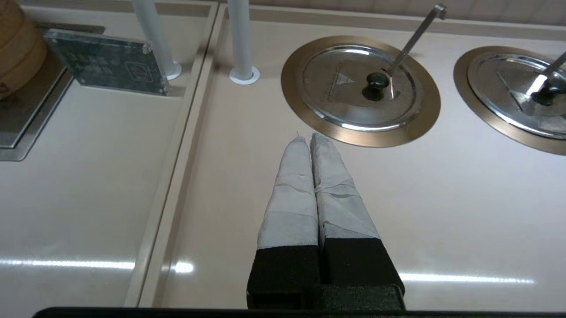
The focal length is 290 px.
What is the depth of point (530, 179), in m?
0.447
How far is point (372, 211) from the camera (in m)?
0.411
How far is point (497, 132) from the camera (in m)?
0.500
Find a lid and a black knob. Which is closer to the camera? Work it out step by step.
Lid: pixel (329, 67), depth ≈ 57.2 cm
Black knob: pixel (378, 81), depth ≈ 51.9 cm
Comparison: 51.9 < 57.2
Closer to the camera: black knob
